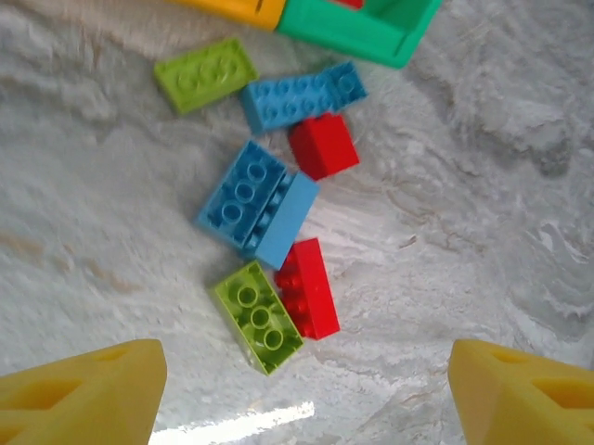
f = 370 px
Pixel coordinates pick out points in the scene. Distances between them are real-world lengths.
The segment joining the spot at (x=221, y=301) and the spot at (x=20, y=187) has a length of 4.8 inches.
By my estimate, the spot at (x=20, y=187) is 7.4 inches from the camera.
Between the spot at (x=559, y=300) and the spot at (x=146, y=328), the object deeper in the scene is the spot at (x=559, y=300).
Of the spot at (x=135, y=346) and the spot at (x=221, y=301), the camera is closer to the spot at (x=135, y=346).
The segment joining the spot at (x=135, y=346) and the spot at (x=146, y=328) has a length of 5.5 inches.
